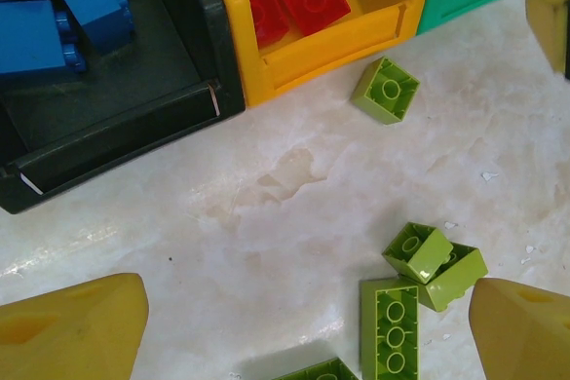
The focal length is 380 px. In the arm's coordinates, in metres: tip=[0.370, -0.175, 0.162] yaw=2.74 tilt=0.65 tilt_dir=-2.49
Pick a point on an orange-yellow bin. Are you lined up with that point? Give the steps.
Orange-yellow bin: pixel (323, 40)
Going straight down, the gripper lands at: (221, 234)
Error right in the picture: about 0.045 m
Error up in the picture: about 0.109 m
Picture right, in the arm's axes = (cos(yaw), sin(yaw)) = (cos(2.74), sin(2.74)) = (-0.920, 0.391)
Picture up, in the arm's axes = (-sin(yaw), cos(yaw)) = (-0.391, -0.920)
Move = error right * picture right + error up * picture up = 0.045 * (-0.920, 0.391) + 0.109 * (-0.391, -0.920) = (-0.084, -0.083) m
Goal = tip + move = (0.370, -0.175) + (-0.084, -0.083) = (0.286, -0.258) m
Distance to move = sqrt((-0.084)^2 + (-0.083)^2) = 0.118 m
Lined up (within 0.02 m)? 0.118 >= 0.02, so no
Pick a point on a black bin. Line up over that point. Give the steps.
Black bin: pixel (127, 114)
Going straight down, the gripper lands at: (221, 234)
Error right in the picture: about -0.052 m
Error up in the picture: about 0.061 m
Picture right, in the arm's axes = (cos(yaw), sin(yaw)) = (cos(2.74), sin(2.74)) = (-0.920, 0.391)
Picture up, in the arm's axes = (-sin(yaw), cos(yaw)) = (-0.391, -0.920)
Move = error right * picture right + error up * picture up = -0.052 * (-0.920, 0.391) + 0.061 * (-0.391, -0.920) = (0.024, -0.076) m
Goal = tip + move = (0.370, -0.175) + (0.024, -0.076) = (0.394, -0.251) m
Distance to move = sqrt(0.024^2 + (-0.076)^2) = 0.080 m
Lined up already (within 0.02 m)? 0.080 >= 0.02, so no
